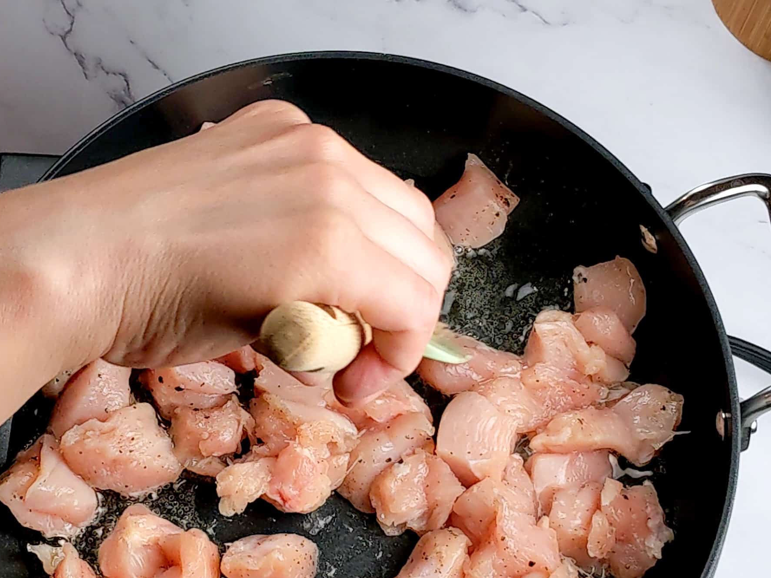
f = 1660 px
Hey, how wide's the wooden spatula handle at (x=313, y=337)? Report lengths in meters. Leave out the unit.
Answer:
0.021
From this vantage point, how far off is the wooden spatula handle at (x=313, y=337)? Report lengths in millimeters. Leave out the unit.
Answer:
504
